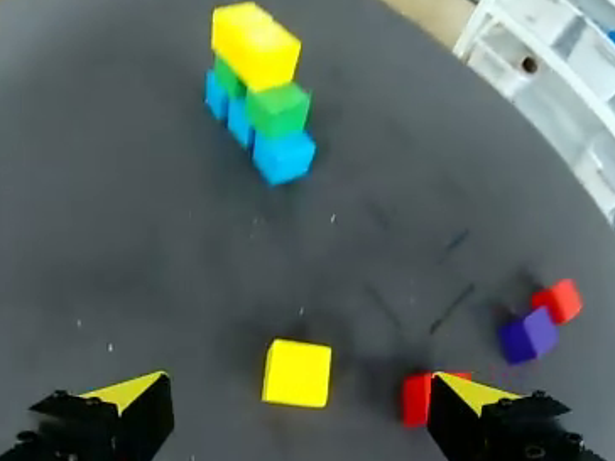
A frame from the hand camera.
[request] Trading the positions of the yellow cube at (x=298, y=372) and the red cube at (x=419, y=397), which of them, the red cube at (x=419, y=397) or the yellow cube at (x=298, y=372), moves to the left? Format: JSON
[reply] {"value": "the red cube"}
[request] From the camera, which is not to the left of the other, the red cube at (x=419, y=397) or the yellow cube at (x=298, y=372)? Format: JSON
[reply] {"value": "the red cube"}
